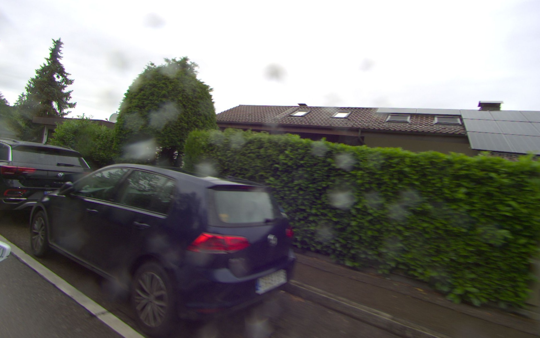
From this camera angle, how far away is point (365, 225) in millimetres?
4522

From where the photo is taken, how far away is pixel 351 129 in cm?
1259

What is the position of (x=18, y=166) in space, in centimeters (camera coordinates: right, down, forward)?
(-459, -18, 505)

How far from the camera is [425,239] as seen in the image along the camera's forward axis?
13.8 feet

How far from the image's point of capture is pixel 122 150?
330 inches

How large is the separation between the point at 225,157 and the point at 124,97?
4.95m

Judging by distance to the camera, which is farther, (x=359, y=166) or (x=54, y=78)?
(x=54, y=78)

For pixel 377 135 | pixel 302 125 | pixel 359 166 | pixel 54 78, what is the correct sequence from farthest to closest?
1. pixel 54 78
2. pixel 302 125
3. pixel 377 135
4. pixel 359 166

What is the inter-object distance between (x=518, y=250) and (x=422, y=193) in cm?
131

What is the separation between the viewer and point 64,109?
760 inches

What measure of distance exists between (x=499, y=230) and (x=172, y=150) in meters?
8.59

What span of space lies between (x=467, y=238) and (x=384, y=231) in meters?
1.09

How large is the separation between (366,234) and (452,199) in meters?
1.32

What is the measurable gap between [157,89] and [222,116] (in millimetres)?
8078

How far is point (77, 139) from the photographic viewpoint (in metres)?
10.7

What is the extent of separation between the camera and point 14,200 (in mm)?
5005

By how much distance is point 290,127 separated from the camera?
1393cm

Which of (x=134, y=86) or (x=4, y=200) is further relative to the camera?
(x=134, y=86)

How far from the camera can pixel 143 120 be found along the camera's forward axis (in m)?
8.08

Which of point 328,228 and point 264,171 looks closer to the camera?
point 328,228

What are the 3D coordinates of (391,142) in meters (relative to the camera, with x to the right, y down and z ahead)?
(5.48, -1.49, 12.67)

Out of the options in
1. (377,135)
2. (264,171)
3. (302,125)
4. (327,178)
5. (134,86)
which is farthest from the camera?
(302,125)

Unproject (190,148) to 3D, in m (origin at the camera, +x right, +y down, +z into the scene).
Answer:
(-2.06, -0.70, 7.09)
